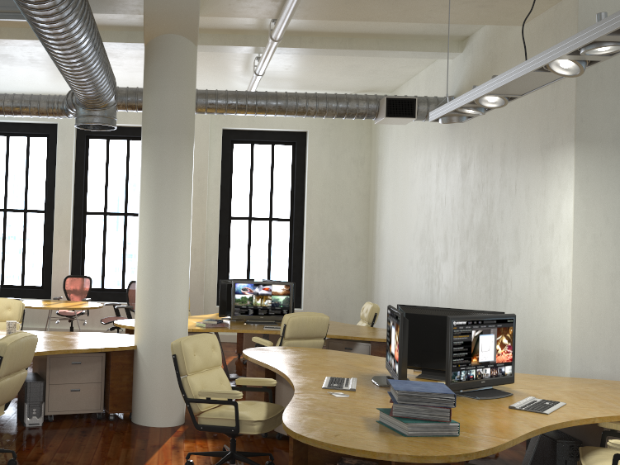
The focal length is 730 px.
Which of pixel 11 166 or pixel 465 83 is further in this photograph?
pixel 11 166

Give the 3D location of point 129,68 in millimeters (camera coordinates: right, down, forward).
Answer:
(-2750, -2534, 10966)

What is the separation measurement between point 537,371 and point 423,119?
3700 millimetres

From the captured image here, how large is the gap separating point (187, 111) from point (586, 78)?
11.8 ft

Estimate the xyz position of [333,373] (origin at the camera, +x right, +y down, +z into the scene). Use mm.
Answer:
(170, 1111, 5914)

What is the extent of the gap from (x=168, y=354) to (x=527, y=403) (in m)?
3.14

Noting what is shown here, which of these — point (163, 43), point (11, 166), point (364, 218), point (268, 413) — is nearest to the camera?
point (268, 413)

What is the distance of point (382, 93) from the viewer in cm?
1295

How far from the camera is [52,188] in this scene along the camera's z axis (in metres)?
13.1

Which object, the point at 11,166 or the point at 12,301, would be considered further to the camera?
the point at 11,166

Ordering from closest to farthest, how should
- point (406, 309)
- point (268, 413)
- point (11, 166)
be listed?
point (268, 413) → point (406, 309) → point (11, 166)

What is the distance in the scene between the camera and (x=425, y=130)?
11116 mm

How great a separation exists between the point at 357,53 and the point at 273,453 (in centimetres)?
559

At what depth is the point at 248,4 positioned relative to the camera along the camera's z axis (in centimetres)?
733

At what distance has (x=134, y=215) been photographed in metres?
13.5

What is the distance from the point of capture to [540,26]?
311 inches

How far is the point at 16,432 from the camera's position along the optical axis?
6111 mm

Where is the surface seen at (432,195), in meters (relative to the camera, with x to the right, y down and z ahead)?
(1.65, -0.52, 10.75)

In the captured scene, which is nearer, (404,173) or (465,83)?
(465,83)

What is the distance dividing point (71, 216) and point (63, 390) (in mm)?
6926

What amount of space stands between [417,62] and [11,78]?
21.1 feet

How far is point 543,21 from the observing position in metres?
7.84

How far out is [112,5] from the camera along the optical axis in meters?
7.22
